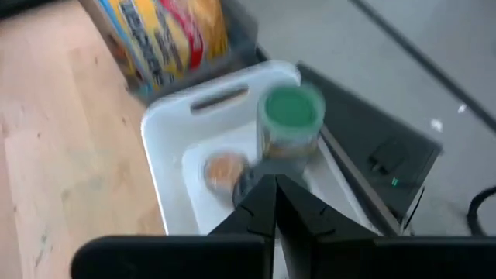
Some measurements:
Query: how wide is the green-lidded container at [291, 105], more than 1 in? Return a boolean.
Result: true
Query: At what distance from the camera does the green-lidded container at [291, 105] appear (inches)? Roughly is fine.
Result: 7
